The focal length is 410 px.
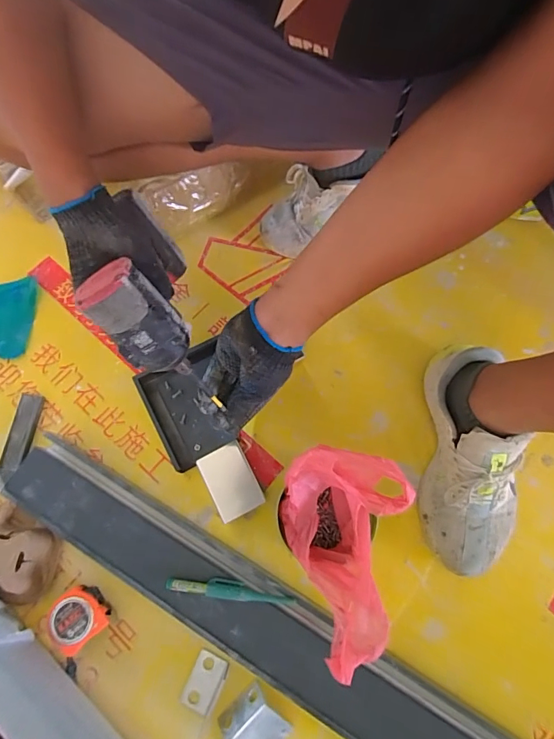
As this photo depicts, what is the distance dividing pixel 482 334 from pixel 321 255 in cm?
37.8

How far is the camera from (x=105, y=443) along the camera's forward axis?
0.58 metres

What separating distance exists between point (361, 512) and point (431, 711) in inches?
8.84

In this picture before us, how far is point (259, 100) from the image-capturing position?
0.40 m

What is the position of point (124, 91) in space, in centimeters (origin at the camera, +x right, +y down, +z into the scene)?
(-14.3, -26.0, 38.7)

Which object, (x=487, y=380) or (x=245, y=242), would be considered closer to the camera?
(x=487, y=380)

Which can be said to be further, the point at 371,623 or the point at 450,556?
the point at 450,556

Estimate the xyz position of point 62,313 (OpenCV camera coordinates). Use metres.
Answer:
(-0.334, -0.087, 0.646)

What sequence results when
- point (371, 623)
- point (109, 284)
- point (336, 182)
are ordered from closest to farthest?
point (109, 284), point (371, 623), point (336, 182)

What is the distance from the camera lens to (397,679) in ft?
1.50

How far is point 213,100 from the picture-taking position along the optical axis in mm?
401

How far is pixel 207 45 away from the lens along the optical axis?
0.38 meters

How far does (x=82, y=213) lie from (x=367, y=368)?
417mm

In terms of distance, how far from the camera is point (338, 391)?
0.61 meters

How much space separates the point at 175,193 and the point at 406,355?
42.6cm

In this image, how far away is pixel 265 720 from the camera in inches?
18.24

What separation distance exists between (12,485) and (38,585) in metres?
0.13

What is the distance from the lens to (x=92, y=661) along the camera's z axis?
489 mm

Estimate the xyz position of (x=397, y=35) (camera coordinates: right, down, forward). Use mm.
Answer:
(110, -305, 378)

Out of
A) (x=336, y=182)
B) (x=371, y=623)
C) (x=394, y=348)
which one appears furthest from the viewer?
(x=394, y=348)

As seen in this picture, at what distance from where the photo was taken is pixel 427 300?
25.72 inches

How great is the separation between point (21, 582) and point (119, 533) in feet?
0.40

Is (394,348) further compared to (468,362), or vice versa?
(394,348)
